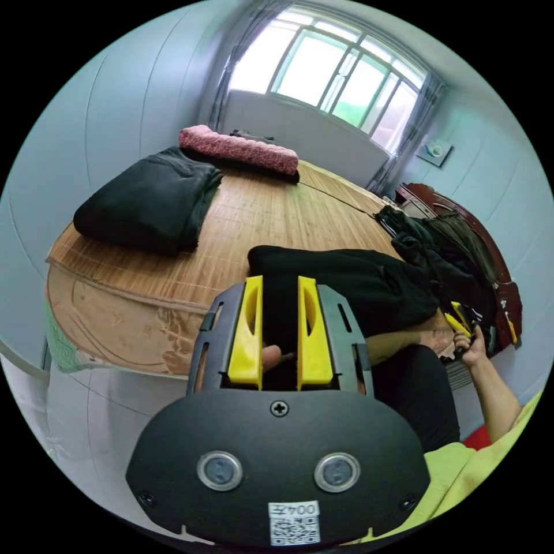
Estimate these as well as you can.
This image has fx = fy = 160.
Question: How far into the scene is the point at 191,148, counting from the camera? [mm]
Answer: 535 mm

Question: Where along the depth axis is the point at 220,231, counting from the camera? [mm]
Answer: 366 mm

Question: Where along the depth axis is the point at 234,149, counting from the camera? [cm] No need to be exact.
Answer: 59 cm

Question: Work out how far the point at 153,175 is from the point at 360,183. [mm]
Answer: 3048 mm

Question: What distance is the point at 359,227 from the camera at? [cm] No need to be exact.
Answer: 69 cm

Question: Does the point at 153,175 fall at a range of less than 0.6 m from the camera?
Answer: yes

